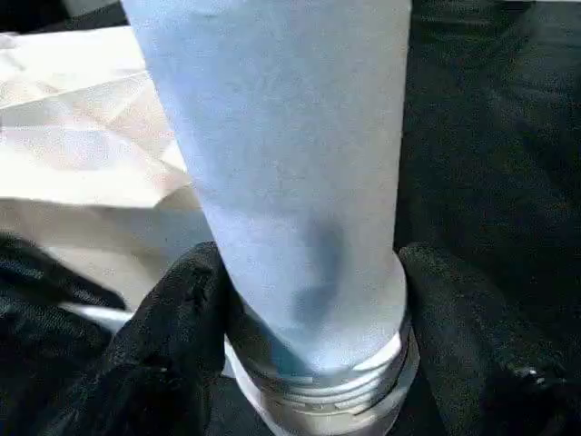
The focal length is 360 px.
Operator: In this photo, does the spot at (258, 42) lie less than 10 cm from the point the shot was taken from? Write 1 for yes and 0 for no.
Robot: 1
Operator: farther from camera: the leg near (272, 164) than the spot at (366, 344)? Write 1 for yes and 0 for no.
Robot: 0
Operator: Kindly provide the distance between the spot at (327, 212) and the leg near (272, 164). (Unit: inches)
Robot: 0.5 in
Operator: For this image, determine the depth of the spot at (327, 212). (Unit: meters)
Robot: 0.065 m
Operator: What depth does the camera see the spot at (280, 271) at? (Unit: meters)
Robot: 0.073 m
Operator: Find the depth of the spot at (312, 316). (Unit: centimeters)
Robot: 8.0 cm
